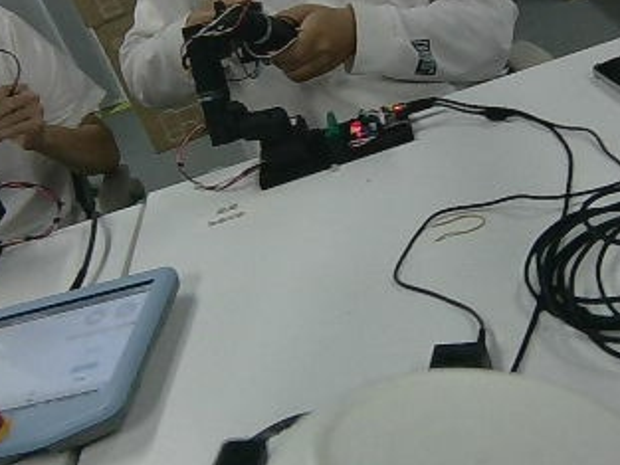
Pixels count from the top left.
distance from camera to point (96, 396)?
Roughly 85.8 cm.
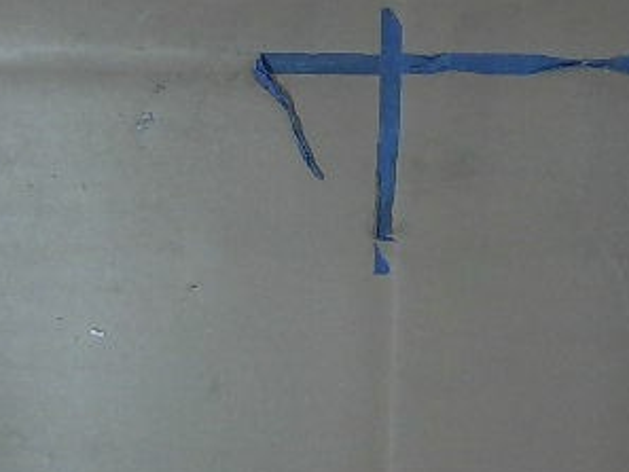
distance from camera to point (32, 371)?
Roughly 49.5 cm.
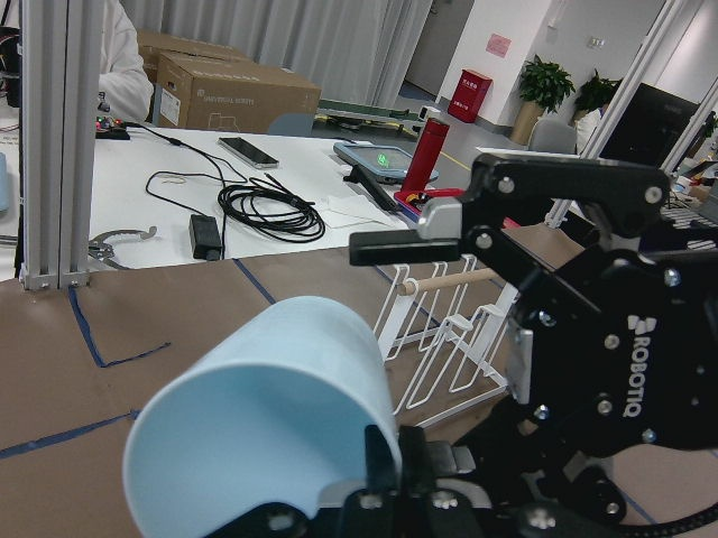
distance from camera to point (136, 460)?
Roughly 15.4 cm.
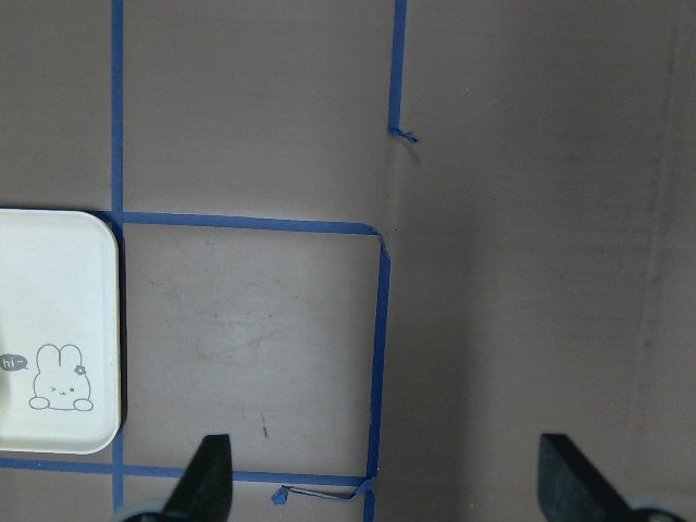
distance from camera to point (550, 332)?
Roughly 46.0 cm.
